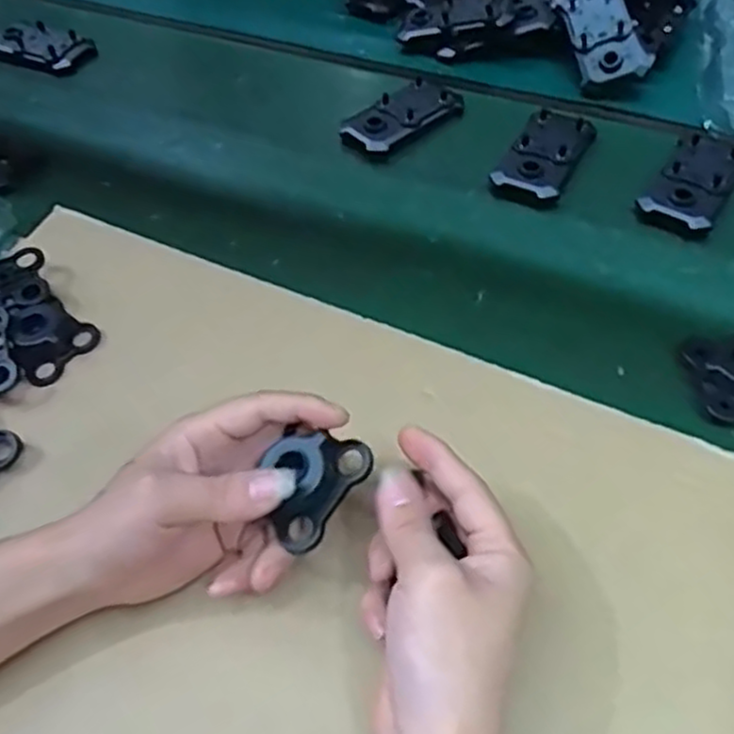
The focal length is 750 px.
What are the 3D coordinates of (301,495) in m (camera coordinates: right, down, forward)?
(-0.030, 0.058, 0.348)

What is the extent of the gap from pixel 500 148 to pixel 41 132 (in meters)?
0.406

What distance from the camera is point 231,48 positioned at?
71.7 cm

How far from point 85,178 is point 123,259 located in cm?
13.3

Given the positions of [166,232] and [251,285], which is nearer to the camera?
[251,285]

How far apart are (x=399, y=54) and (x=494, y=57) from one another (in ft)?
0.282

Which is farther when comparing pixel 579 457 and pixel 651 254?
pixel 651 254

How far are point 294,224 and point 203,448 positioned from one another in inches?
9.51

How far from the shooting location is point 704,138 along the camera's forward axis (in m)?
0.579

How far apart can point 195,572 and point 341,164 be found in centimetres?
35.1

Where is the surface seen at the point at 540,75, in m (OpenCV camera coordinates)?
(0.150, -0.252, 0.637)

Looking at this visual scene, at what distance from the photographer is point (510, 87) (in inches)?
25.22

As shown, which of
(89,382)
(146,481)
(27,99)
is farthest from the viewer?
(27,99)

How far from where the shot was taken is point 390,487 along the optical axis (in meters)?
0.334

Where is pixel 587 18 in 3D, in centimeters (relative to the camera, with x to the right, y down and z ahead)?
(18.8, -29.8, 62.6)

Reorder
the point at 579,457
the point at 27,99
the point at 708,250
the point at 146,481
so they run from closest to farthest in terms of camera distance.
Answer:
the point at 146,481 < the point at 579,457 < the point at 708,250 < the point at 27,99

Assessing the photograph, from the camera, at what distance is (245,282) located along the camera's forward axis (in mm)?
501

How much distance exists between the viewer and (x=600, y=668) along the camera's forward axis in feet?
1.198

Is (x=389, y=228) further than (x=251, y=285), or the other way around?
(x=389, y=228)

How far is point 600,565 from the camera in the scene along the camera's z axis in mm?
388

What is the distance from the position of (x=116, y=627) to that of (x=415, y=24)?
0.559 m

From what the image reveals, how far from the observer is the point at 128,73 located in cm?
71.1

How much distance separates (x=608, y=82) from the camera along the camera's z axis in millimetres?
618
